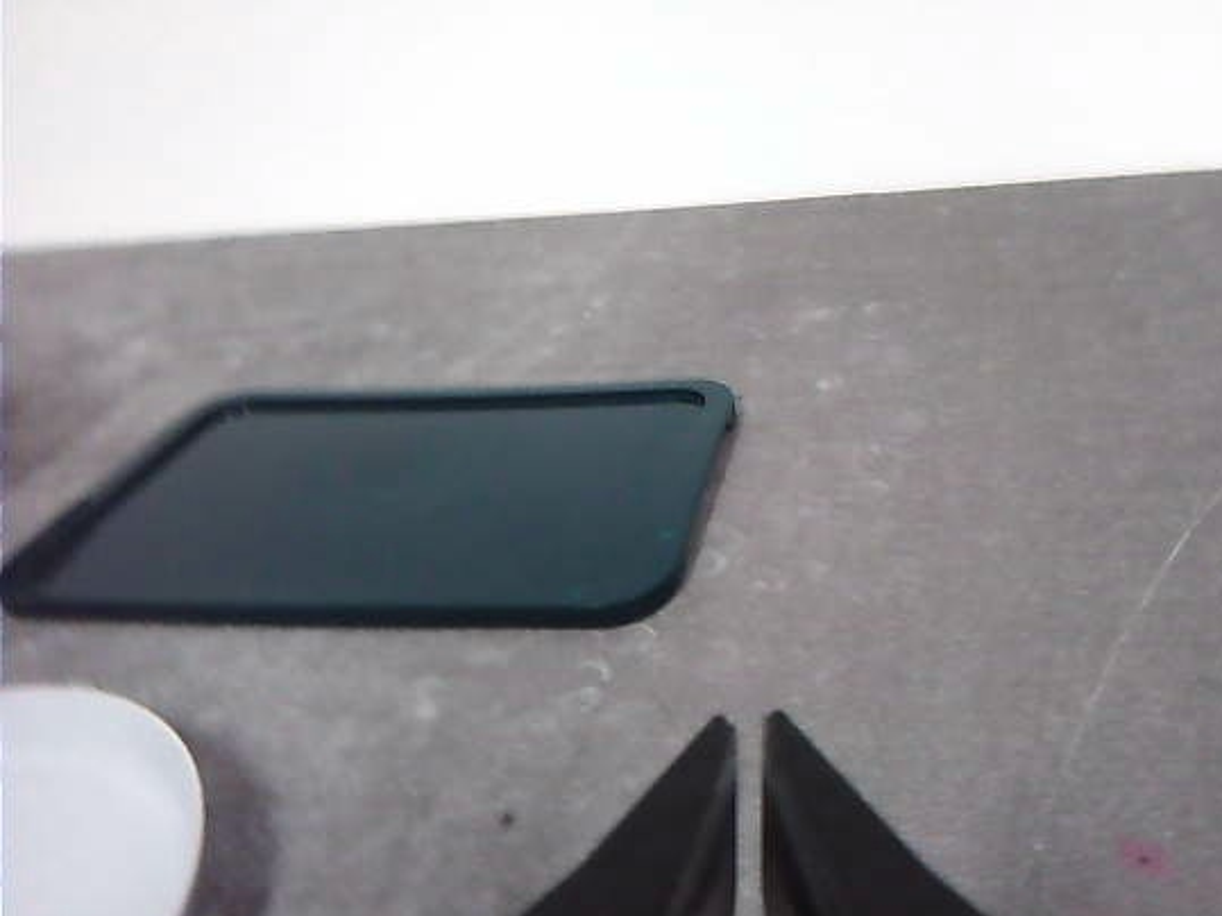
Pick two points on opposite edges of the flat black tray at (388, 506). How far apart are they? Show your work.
True span ~ 27.2 cm
Edge pixels: (50, 522), (710, 501)
Span in the image = sqrt((710 - 50)**2 + (522 - 501)**2) = 660 px
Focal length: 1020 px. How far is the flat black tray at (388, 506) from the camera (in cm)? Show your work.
Distance = focal length * true span / span in the image = 1020 * 27.2 / 660 = 42.0 cm
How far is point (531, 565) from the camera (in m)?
0.357
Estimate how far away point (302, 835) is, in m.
0.273
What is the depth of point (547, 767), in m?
0.282
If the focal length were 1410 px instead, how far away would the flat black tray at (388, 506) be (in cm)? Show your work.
Distance = focal length * true span / span in the image = 1410 * 27.2 / 660 = 58.1 cm
